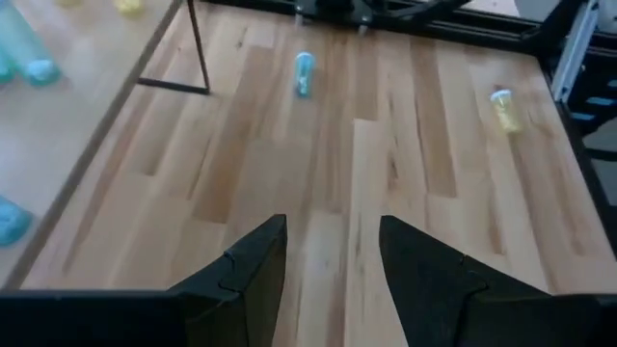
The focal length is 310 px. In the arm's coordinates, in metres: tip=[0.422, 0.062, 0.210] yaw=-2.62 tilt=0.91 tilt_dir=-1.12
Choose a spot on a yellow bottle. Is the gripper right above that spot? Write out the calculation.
Yellow bottle: at (502, 96)
Where the gripper would land: (301, 318)
Error right in the image ≈ 0.284 m
Error up in the image ≈ 0.291 m
Image right, in the arm's axes = (cos(yaw), sin(yaw)) = (cos(-2.62), sin(-2.62)) = (-0.867, -0.498)
Image up, in the arm's axes = (-sin(yaw), cos(yaw)) = (0.498, -0.867)
Move = error right · image right + error up · image up = 0.284 · (-0.867, -0.498) + 0.291 · (0.498, -0.867) = (-0.101, -0.394) m
New position = tip + move = (0.422, 0.062) + (-0.101, -0.394) = (0.321, -0.332) m
Length of the move = √((-0.101)² + (-0.394)²) = 0.407 m
Lined up (within 0.02 m)? 0.407 ≥ 0.02, so no
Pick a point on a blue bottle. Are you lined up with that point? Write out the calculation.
Blue bottle: at (305, 58)
Where the gripper would land: (301, 318)
Error right in the image ≈ -0.002 m
Error up in the image ≈ 0.332 m
Image right, in the arm's axes = (cos(yaw), sin(yaw)) = (cos(-2.62), sin(-2.62)) = (-0.867, -0.498)
Image up, in the arm's axes = (-sin(yaw), cos(yaw)) = (0.498, -0.867)
Move = error right · image right + error up · image up = -0.002 · (-0.867, -0.498) + 0.332 · (0.498, -0.867) = (0.167, -0.287) m
New position = tip + move = (0.422, 0.062) + (0.167, -0.287) = (0.589, -0.225) m
Length of the move = √(0.167² + (-0.287)²) = 0.332 m
Lined up (within 0.02 m)? 0.332 ≥ 0.02, so no
